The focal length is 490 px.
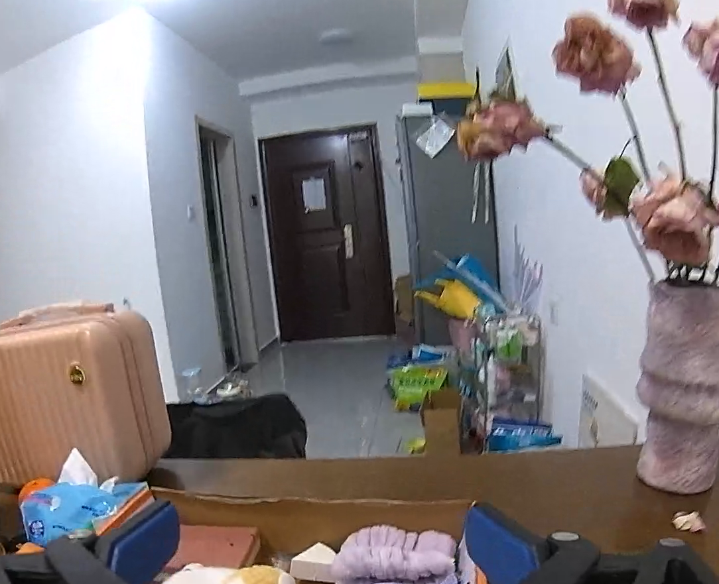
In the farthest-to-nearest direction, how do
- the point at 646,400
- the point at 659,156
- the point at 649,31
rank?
1. the point at 659,156
2. the point at 646,400
3. the point at 649,31

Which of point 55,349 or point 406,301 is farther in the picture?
point 406,301

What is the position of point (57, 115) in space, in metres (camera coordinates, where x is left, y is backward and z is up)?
(1.912, -2.660, 1.272)

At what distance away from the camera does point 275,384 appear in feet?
12.019

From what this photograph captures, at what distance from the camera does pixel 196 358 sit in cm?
315.9

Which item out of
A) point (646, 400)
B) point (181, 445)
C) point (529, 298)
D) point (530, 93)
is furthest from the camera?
point (529, 298)

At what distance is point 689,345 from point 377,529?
37.6cm

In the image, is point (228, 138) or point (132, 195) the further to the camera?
point (228, 138)

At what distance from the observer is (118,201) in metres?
2.692

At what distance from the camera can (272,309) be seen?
16.066 feet

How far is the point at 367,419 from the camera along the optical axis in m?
2.819

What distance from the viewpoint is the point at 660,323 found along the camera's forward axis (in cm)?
47.1

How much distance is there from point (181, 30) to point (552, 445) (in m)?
3.453

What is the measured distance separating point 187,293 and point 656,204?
310.8 cm

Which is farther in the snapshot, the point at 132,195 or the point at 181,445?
the point at 132,195

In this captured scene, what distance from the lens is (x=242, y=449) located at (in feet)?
4.039

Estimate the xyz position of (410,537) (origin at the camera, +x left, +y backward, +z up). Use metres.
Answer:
(-0.047, -0.385, -0.209)

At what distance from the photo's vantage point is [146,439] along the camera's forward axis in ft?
1.945

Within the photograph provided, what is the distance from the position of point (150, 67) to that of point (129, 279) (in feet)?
4.538

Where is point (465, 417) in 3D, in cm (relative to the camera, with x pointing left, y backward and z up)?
(-51.1, -226.8, -58.4)

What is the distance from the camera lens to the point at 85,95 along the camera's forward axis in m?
2.635

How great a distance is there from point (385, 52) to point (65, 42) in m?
2.647

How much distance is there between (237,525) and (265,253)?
14.793 feet
